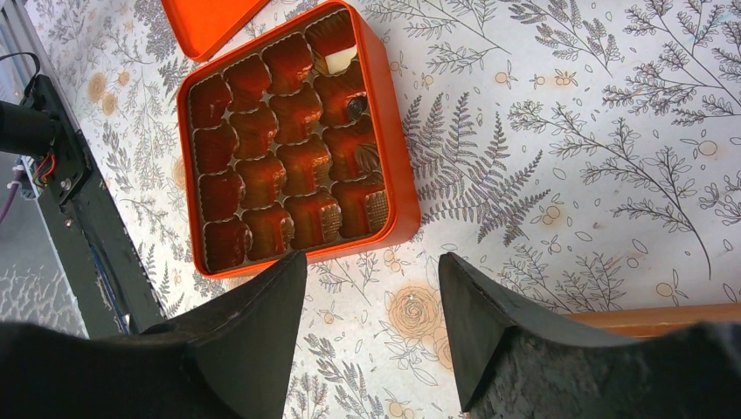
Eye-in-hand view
Pushing the orange lid from its right side in the image, would it travel toward the middle or the edge of the photo?
Answer: the edge
To tow the orange lid toward the nearer side edge of the picture, do you pull it right?
Answer: no
